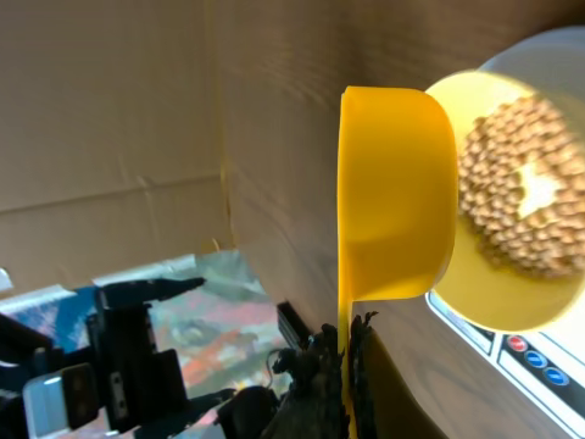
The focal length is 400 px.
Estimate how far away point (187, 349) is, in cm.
113.1
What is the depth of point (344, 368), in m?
0.078
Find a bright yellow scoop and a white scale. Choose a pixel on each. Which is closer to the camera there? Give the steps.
Bright yellow scoop: at (399, 150), depth ~ 10.3 cm
White scale: at (579, 365), depth ~ 21.7 cm
Compare the depths: 10.3 < 21.7
Closer to the camera: bright yellow scoop
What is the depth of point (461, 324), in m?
0.304
